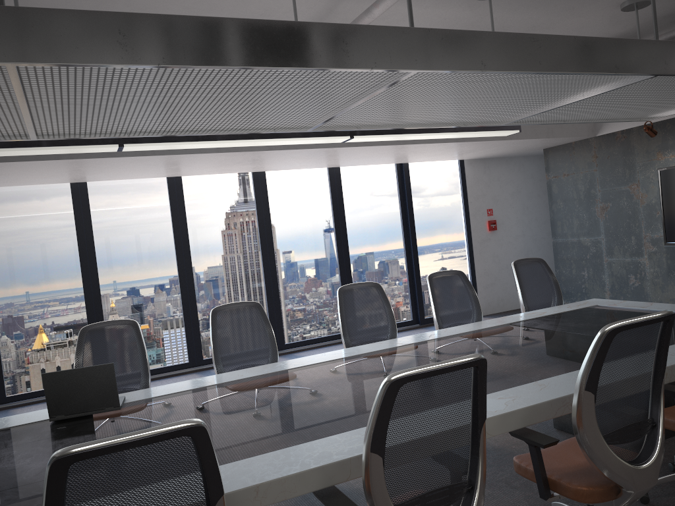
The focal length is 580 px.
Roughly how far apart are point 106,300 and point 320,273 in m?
2.90

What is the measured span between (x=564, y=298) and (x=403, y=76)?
715cm

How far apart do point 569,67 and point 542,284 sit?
9.37ft

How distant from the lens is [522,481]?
3.51m

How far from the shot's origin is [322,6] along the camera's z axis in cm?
451

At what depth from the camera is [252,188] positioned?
8078 millimetres

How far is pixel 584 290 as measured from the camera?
8.58 metres

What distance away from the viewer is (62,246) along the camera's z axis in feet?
23.3

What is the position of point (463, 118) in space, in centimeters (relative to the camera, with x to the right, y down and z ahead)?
(90, -96, 417)

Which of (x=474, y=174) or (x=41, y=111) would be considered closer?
(x=41, y=111)

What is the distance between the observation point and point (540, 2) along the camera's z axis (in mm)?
4934

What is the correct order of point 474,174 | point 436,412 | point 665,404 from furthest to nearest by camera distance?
1. point 474,174
2. point 665,404
3. point 436,412

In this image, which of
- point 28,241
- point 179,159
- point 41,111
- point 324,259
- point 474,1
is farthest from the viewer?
point 324,259

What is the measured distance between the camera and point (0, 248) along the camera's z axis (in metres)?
6.82

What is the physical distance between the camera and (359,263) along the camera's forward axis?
8.73 meters

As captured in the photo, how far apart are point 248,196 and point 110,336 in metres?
4.25

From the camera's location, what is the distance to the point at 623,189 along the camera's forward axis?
779 cm

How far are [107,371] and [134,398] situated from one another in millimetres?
379

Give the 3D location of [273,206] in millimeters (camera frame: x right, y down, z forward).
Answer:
(-892, -652, 8199)

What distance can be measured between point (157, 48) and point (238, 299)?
600cm

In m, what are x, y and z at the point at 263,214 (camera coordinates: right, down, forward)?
(-1.03, -0.54, 8.12)
